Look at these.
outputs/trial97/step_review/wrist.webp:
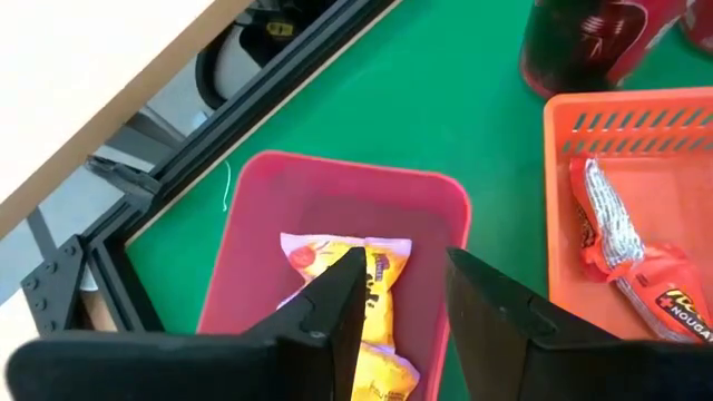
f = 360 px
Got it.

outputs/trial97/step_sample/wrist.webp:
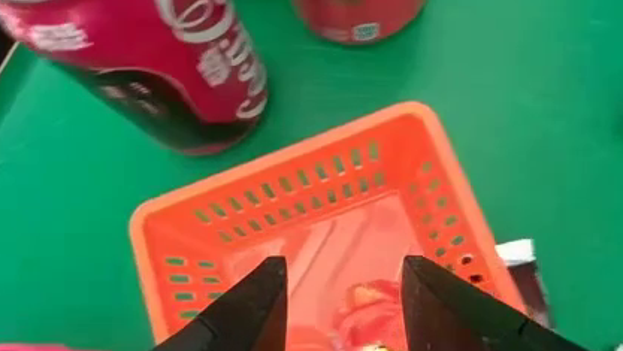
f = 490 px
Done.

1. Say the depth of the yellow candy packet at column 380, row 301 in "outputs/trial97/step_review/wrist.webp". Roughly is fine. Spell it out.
twenty-one centimetres
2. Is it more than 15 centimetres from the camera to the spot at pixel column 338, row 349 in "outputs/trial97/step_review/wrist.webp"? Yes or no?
no
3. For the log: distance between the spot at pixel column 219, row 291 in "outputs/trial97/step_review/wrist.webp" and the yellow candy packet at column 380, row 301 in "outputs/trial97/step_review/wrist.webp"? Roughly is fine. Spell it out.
nine centimetres
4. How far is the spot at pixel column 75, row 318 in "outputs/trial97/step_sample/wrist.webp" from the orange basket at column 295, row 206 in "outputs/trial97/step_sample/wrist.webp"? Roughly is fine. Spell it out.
twelve centimetres
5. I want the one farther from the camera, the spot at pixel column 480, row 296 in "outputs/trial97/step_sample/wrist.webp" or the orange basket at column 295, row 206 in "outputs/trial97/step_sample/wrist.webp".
the orange basket at column 295, row 206 in "outputs/trial97/step_sample/wrist.webp"
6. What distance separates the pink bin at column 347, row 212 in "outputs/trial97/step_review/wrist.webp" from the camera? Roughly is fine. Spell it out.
twenty-four centimetres
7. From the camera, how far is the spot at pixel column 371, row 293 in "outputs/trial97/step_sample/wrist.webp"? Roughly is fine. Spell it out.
twenty centimetres
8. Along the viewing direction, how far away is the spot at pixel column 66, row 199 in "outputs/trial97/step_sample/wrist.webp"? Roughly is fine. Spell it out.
twenty-four centimetres
